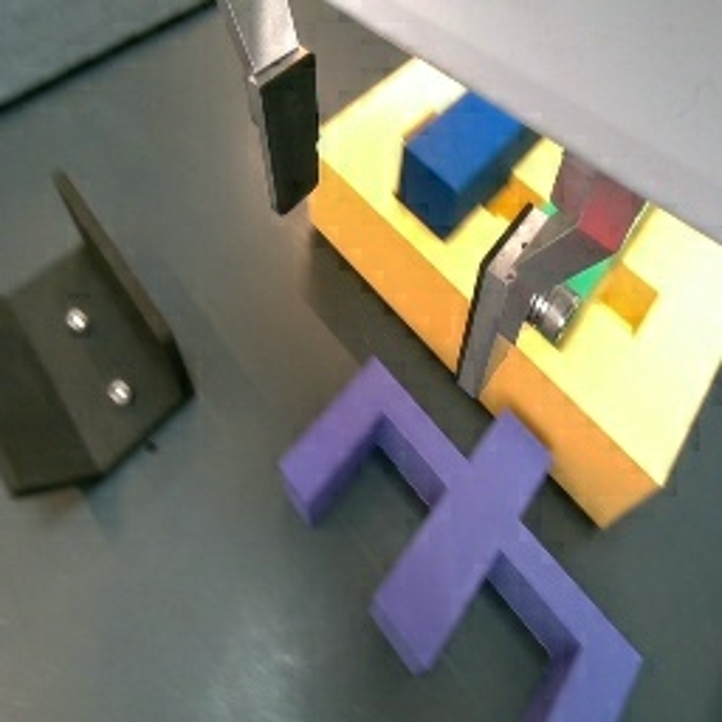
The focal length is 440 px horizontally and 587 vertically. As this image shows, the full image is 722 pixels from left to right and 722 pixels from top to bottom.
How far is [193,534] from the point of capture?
223 mm

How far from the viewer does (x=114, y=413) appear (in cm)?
24.2

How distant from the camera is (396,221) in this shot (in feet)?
0.804

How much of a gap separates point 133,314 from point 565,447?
235 millimetres

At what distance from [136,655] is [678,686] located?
0.253m

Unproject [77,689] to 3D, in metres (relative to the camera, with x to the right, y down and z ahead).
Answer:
(-0.123, 0.110, 0.194)

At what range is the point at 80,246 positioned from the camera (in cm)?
28.8

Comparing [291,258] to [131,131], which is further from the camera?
[131,131]

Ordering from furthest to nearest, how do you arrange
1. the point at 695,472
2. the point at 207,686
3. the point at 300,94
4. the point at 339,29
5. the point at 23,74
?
the point at 339,29 > the point at 23,74 > the point at 695,472 > the point at 207,686 > the point at 300,94

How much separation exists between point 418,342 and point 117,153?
0.834 ft

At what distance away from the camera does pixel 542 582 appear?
7.61 inches

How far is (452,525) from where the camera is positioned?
201 millimetres

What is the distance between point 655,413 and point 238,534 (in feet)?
0.676

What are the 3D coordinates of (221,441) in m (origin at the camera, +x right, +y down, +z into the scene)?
(-0.073, 0.034, 0.245)

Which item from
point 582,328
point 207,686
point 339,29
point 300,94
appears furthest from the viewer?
point 339,29

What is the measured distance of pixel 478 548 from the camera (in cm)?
19.8

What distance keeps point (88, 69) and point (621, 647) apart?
18.80 inches

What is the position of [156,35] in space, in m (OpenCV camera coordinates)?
(-0.179, -0.222, 0.397)

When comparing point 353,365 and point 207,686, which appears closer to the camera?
point 207,686

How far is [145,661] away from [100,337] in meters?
0.141

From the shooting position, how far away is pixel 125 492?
0.230 m

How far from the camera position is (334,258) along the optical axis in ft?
0.991

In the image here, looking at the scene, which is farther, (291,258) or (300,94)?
(291,258)
